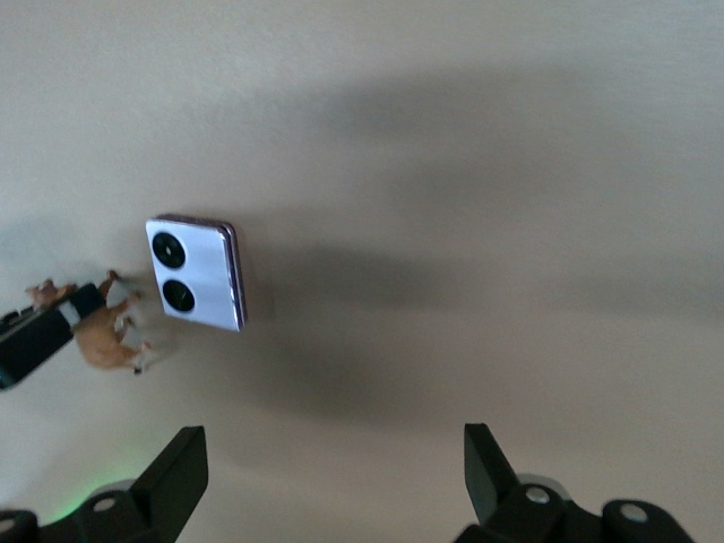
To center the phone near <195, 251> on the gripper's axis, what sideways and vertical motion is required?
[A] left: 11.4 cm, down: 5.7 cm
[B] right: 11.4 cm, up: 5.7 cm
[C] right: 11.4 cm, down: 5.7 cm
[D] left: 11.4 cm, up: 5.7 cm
D
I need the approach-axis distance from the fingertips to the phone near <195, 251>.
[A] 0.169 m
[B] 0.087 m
A
